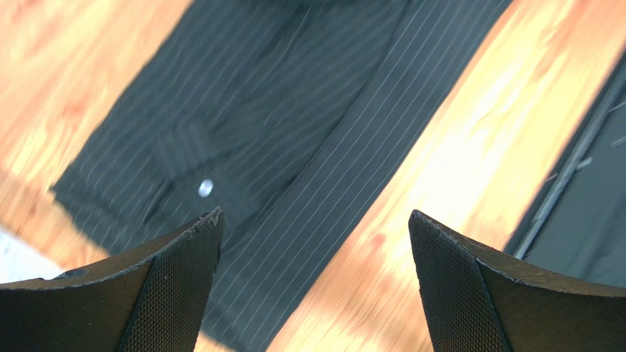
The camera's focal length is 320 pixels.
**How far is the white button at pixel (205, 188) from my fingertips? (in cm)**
20.4cm

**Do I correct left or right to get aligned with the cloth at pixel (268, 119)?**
left

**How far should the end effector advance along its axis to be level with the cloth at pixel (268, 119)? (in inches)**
6.9in

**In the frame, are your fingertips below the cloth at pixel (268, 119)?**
yes

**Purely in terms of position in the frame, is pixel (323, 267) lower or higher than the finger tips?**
lower

